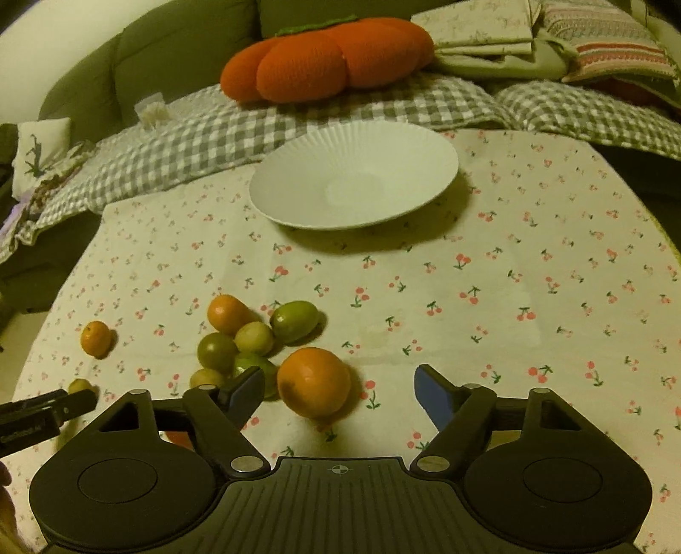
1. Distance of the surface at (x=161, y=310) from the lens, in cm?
27.2
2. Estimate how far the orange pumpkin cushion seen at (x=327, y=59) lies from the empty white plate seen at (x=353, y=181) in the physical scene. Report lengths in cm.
18.5
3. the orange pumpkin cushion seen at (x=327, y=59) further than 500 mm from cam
No.
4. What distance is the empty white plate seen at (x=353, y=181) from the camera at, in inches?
13.0
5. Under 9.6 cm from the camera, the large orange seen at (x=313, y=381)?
No.
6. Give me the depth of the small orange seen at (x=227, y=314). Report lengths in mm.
214
